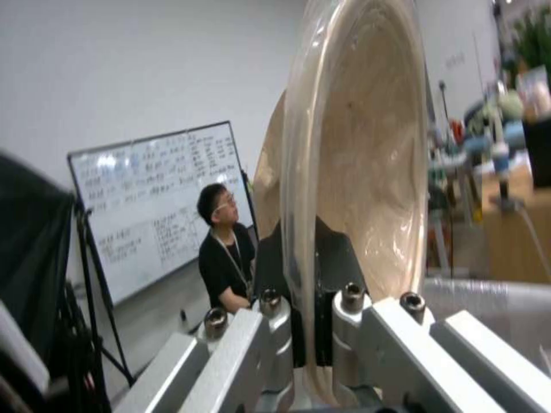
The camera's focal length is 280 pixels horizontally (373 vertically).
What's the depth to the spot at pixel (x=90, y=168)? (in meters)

2.03 meters

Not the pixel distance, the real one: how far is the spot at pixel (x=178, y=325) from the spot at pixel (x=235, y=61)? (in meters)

2.21 meters

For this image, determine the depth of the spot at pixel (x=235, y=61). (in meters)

3.17 meters

